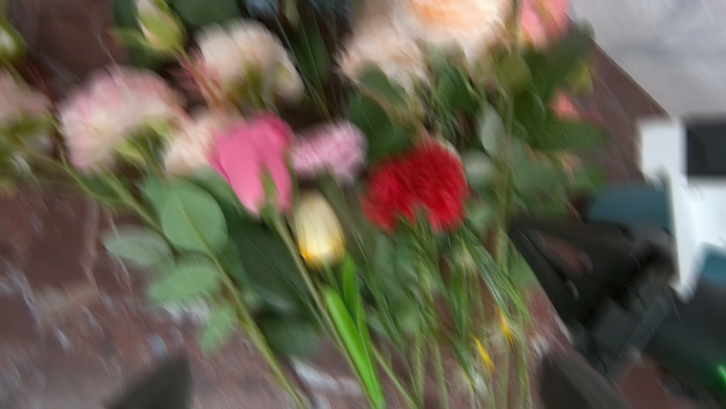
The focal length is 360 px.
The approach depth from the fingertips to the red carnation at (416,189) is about 13.9 centimeters.
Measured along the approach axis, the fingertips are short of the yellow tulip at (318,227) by 13.3 centimeters.
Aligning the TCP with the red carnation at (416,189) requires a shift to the right.
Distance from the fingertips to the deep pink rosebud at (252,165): 15.3 centimeters.
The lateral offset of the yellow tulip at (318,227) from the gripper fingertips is 3.1 centimeters to the left.
